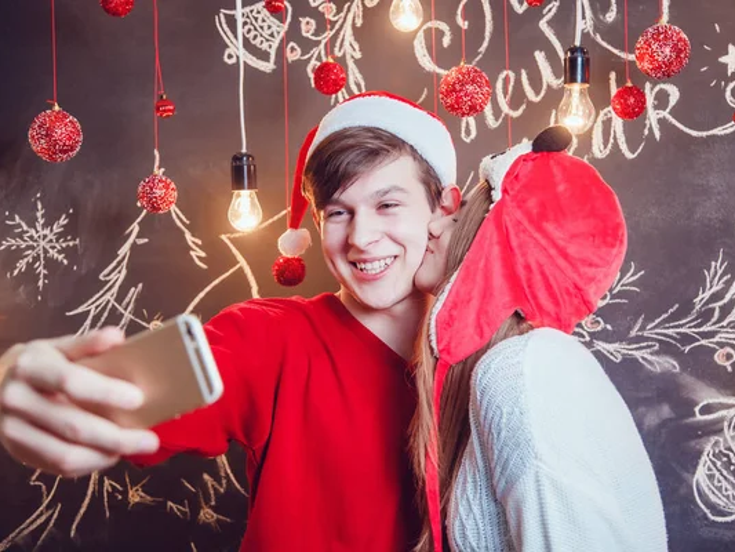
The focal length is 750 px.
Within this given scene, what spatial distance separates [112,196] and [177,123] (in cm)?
24

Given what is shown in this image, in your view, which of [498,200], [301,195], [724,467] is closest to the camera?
[498,200]

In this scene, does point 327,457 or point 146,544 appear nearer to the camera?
point 327,457

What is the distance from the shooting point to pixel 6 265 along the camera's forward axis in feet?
6.22

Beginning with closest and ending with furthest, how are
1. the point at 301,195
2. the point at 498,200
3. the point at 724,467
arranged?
the point at 498,200 → the point at 301,195 → the point at 724,467

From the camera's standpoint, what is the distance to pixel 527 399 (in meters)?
0.90

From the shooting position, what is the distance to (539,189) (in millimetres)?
1075

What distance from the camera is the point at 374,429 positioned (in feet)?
3.90

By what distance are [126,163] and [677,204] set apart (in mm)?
1351

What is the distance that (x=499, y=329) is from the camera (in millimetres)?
1074

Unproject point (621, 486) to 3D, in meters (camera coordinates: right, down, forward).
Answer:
(0.32, 0.26, 0.94)

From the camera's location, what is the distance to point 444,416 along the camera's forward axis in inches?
43.4

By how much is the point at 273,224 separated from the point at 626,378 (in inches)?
37.0

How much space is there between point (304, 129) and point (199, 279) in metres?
0.46

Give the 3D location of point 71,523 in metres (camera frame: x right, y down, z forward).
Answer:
(-0.73, 0.61, 1.86)

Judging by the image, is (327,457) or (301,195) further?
(301,195)

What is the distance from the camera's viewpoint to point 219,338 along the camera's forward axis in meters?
1.15

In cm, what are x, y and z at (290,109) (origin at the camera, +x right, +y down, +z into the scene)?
(-19, -41, 187)

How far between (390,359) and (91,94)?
3.71 ft

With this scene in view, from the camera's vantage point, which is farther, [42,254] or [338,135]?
[42,254]

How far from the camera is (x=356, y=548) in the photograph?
3.71ft

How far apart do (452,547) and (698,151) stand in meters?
1.22

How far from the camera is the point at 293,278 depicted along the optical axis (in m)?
1.59
